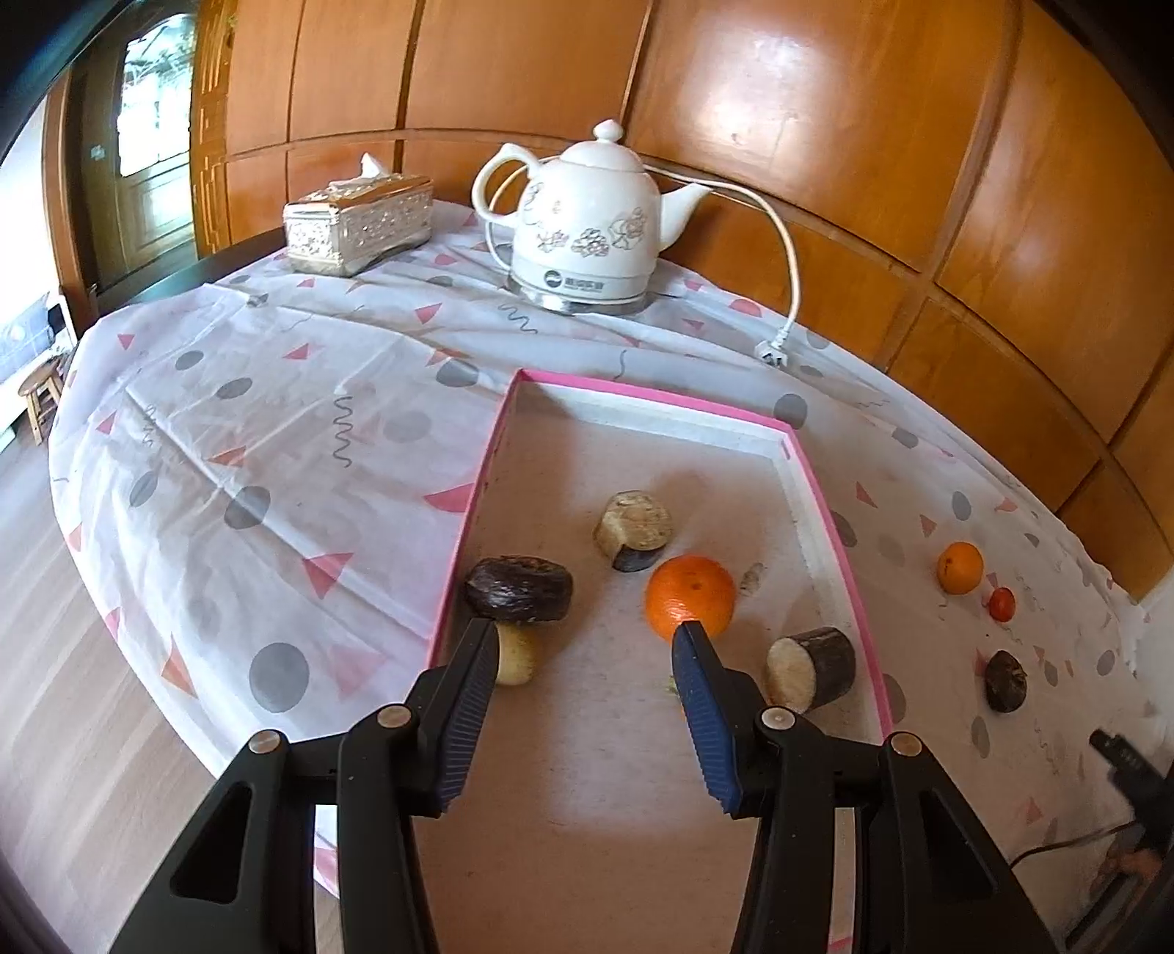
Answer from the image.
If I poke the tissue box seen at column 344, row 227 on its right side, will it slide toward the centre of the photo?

No.

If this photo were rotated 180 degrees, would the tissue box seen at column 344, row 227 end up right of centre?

Yes.

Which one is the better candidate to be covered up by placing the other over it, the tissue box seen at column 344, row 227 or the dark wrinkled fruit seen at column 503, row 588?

The dark wrinkled fruit.

